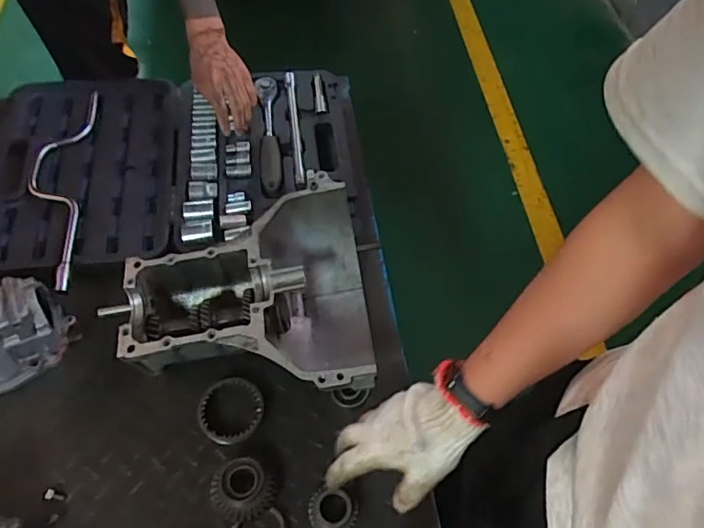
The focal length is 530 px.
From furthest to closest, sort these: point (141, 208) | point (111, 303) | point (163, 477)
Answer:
point (141, 208) > point (111, 303) > point (163, 477)

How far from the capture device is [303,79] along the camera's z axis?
0.956 metres

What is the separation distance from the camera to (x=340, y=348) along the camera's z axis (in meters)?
0.718

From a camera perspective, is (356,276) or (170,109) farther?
(170,109)

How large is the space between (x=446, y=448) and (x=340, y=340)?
251mm

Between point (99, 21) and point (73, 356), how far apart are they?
741 mm

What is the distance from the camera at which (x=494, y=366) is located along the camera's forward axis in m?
0.480

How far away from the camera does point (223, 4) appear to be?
8.145 feet

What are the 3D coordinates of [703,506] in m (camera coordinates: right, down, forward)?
(0.151, 0.104, 0.229)

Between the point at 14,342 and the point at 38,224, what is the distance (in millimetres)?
217

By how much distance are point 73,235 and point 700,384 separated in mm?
791

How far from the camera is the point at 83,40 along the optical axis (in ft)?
3.649

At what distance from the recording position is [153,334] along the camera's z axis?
2.194 ft

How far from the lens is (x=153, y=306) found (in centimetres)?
71.9

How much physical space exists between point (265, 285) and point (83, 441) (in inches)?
11.76

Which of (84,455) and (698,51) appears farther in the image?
(84,455)

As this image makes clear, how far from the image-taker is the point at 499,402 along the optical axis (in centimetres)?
48.6

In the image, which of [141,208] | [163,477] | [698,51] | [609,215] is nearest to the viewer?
[698,51]

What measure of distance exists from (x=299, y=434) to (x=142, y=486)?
0.194 metres

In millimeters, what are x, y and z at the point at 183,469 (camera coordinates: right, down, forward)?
(-204, 248, 643)

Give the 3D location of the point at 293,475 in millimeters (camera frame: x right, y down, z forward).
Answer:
(-71, 256, 647)

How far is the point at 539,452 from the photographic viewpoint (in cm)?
45.6

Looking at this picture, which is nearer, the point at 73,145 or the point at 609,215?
the point at 609,215
